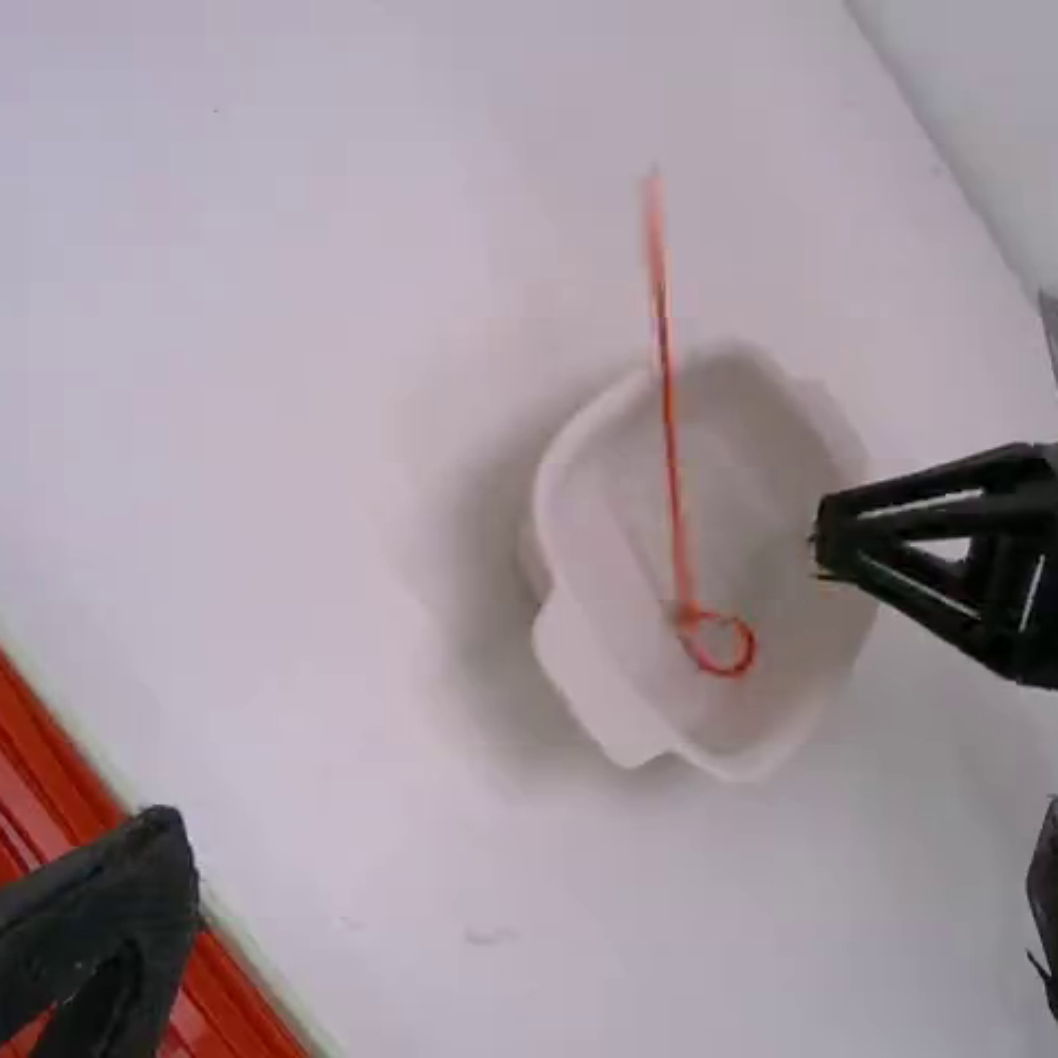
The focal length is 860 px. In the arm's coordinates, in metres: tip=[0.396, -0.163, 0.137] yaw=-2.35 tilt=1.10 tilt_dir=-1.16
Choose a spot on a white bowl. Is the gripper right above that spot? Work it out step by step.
White bowl: at (560, 640)
Spot straight below the gripper: (228, 945)
Error right in the image ≈ 0.074 m
Error up in the image ≈ 0.087 m
Image right, in the arm's axes = (cos(yaw), sin(yaw)) = (cos(-2.35), sin(-2.35)) = (-0.703, -0.711)
Image up, in the arm's axes = (-sin(yaw), cos(yaw)) = (0.711, -0.703)
Move = error right × image right + error up × image up = 0.074 × (-0.703, -0.711) + 0.087 × (0.711, -0.703) = (0.010, -0.114) m
Target = tip + move = (0.396, -0.163) + (0.010, -0.114) = (0.406, -0.277) m
Distance to move = √(0.010² + (-0.114)²) = 0.114 m
Lined up (within 0.02 m)? 0.114 ≥ 0.02, so no
